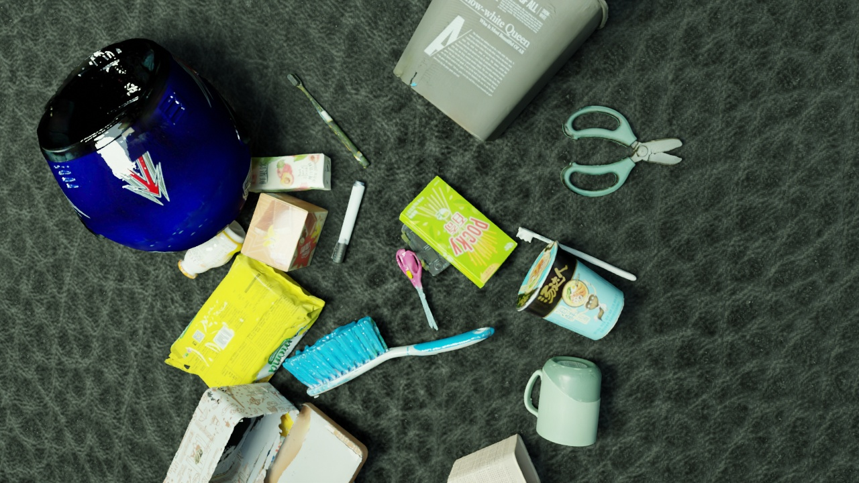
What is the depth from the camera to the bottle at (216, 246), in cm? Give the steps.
Edges: (181, 272), (245, 232)
True size across the view ≈ 11.7 cm
Size in the image = √((245 - 181)² + (272 - 232)²) = 75 px
Focal length ≈ 620 px
Depth = focal length × true size / size in the image = 620 × 11.7 / 75 = 96.7 cm
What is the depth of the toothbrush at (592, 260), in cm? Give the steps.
Edges: (517, 231), (634, 280)
True size across the view ≈ 18.3 cm
Size in the image = √((634 - 517)² + (280 - 231)²) = 127 px
Depth = focal length × true size / size in the image = 620 × 18.3 / 127 = 89.3 cm
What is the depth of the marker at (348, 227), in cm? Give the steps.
Edges: (360, 181), (336, 262)
True size across the view ≈ 12.9 cm
Size in the image = √((360 - 336)² + (262 - 181)²) = 84 px
Depth = focal length × true size / size in the image = 620 × 12.9 / 84 = 95.2 cm
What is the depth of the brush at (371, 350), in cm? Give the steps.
Edges: (306, 389), (492, 328)
True size across the view ≈ 29.3 cm
Size in the image = √((492 - 306)² + (389 - 328)²) = 196 px
Depth = focal length × true size / size in the image = 620 × 29.3 / 196 = 92.7 cm
